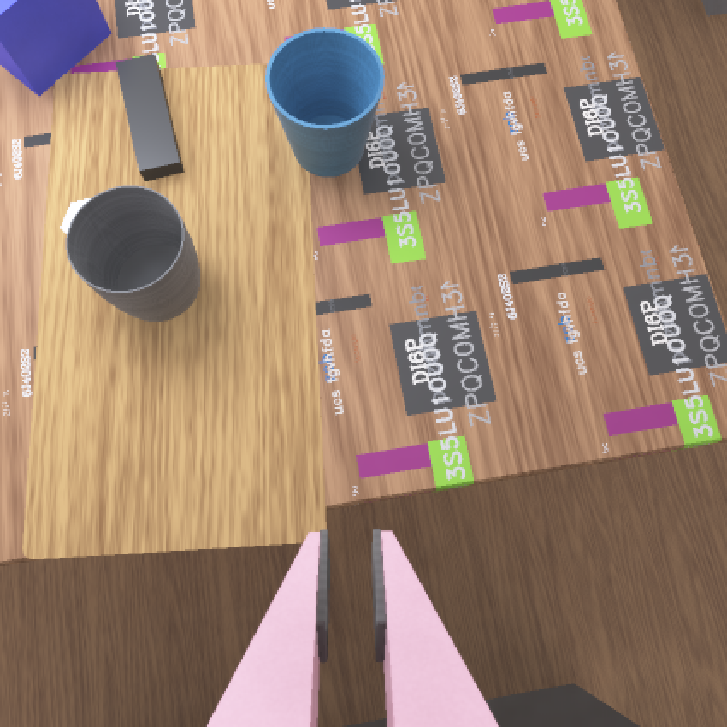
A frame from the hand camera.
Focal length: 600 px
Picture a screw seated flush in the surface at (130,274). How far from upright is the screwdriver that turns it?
1°
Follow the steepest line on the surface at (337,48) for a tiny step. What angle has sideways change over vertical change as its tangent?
10°
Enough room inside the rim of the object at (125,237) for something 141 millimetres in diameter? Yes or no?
no
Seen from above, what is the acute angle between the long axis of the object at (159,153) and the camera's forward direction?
20°
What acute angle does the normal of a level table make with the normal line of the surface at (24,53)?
90°
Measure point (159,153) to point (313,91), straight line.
134 millimetres
